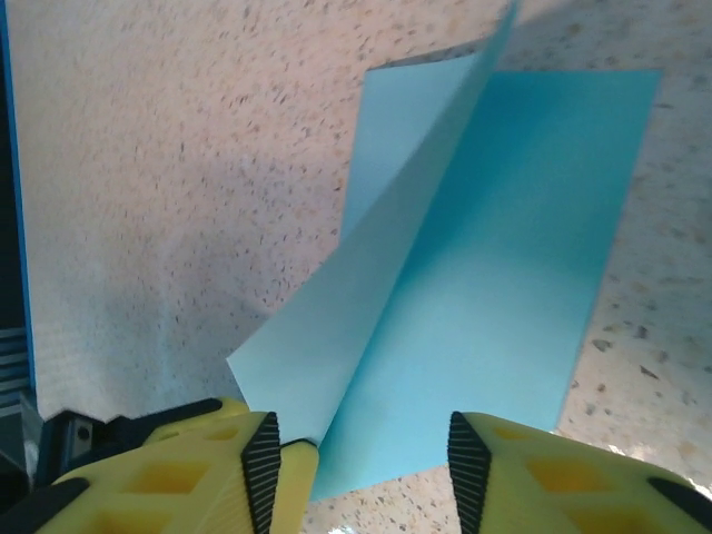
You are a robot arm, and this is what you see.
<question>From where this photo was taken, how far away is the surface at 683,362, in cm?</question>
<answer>10.3</answer>
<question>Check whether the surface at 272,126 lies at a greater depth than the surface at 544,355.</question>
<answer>yes</answer>
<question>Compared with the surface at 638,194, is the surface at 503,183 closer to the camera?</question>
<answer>no</answer>
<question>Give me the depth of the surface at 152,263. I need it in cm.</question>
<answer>29.1</answer>
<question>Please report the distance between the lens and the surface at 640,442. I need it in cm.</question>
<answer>11.1</answer>
